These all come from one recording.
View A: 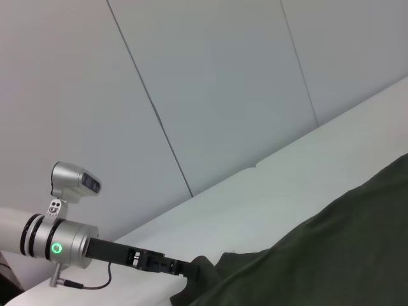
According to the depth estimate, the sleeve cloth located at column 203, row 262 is 566 mm from the camera.
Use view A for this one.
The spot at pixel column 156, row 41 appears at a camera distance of 825 mm.
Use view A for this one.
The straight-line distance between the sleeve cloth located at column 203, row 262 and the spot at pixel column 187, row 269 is 45 mm.
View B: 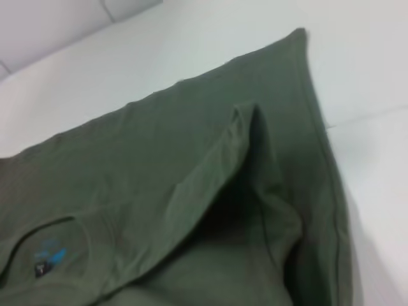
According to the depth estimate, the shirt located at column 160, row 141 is 453 mm from the camera.
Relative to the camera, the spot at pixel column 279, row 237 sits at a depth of 271 mm.
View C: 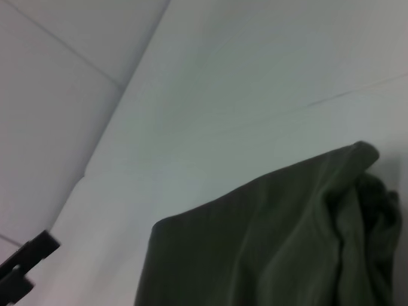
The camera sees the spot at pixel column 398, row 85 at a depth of 376 mm.
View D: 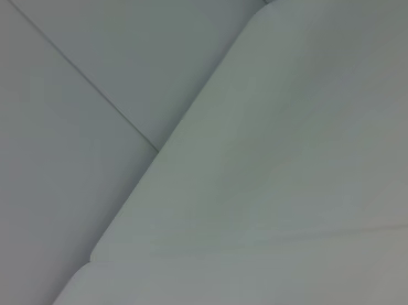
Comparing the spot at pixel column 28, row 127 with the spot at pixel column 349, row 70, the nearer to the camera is the spot at pixel column 349, row 70.
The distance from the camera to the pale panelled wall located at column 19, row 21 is 968 mm.
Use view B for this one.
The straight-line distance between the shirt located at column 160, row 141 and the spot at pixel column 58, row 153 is 195 mm.
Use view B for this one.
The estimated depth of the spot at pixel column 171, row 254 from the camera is 307 mm.
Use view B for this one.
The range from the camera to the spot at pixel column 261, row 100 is 411 mm.
